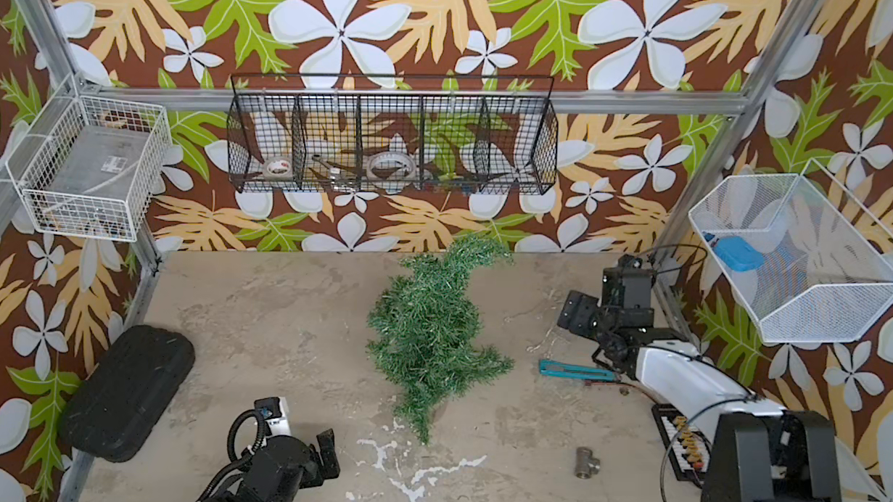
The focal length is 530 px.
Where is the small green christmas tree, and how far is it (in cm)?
(426, 323), 70.1 cm
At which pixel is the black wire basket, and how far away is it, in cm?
(300, 134), 98.4 cm
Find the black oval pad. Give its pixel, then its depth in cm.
(110, 413), 90.9 cm
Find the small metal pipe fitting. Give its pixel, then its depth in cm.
(586, 464), 90.1 cm
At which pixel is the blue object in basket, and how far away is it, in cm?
(735, 251), 87.7 cm
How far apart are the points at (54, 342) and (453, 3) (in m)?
0.860
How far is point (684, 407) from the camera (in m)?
0.588
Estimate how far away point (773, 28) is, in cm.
87.7
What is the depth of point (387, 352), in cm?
80.6
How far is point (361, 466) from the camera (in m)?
0.919
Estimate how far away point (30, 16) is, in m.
0.825
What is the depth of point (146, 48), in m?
0.896
